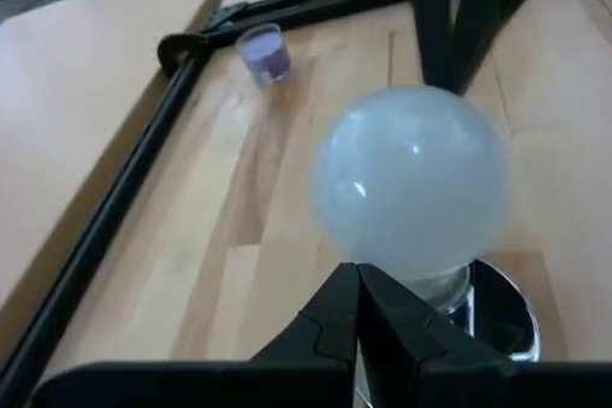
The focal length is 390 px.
If a card slides sideways across the lens and the small purple cup seen at (262, 50) is still visible after the bulb seen at (408, 176) is hidden, which side did the card come from, left or right?

right

If depth keying removed only the more distant of the small purple cup seen at (262, 50) and the bulb seen at (408, 176), would the bulb seen at (408, 176) disappear from the picture?

no

Would choosing the bulb seen at (408, 176) be an error if the request was for whichever of the bulb seen at (408, 176) and the small purple cup seen at (262, 50) is further left in the image?

yes

If you crop this photo a little at a time from the top edge, which of the bulb seen at (408, 176) or the small purple cup seen at (262, 50) gets cut off first?

the small purple cup

